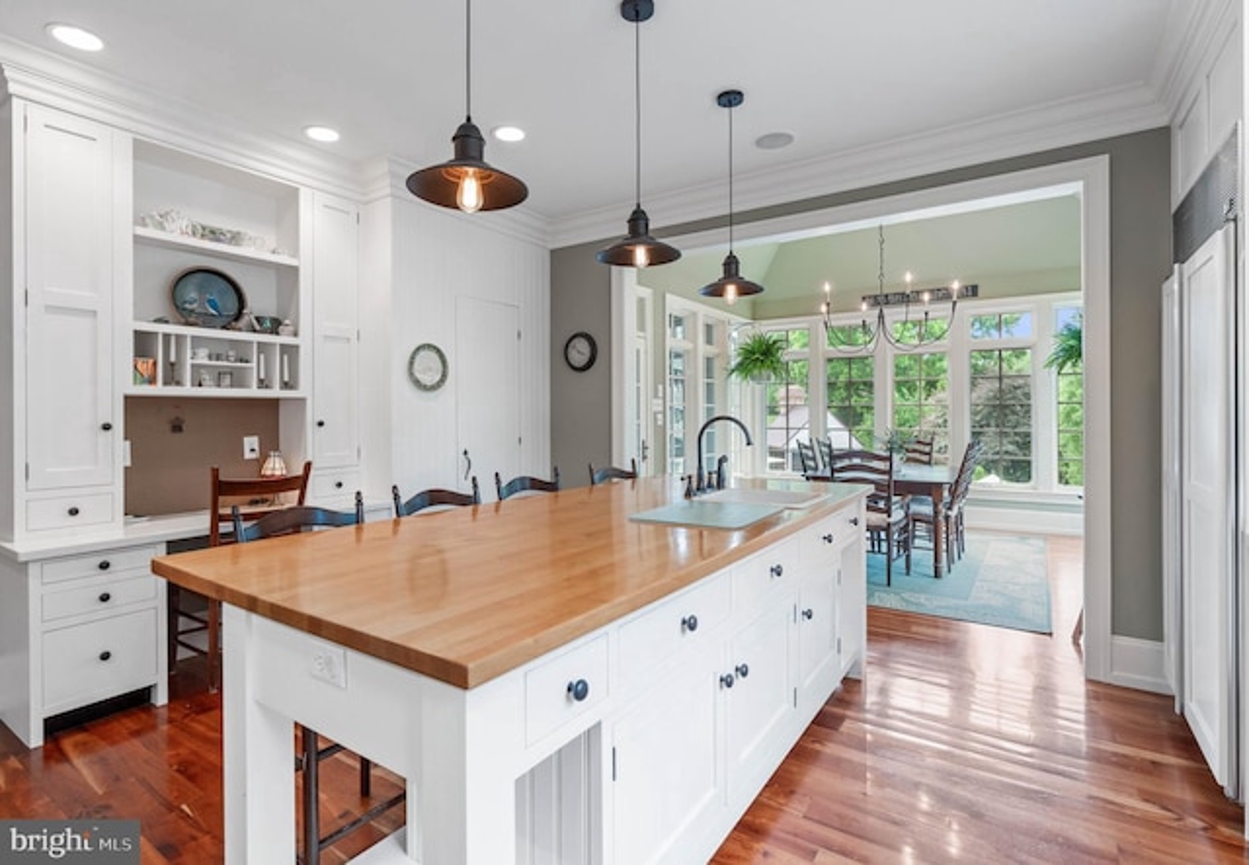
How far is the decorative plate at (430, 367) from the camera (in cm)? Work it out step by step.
Edges: (427, 342), (427, 392)
Real size ≈ 31.4 cm
Apparent size = 392 - 342 = 50 px
Focal length ≈ 650 px
Distance from the camera = focal length · real size / apparent size = 650 · 31.4 / 50 = 408.2 cm
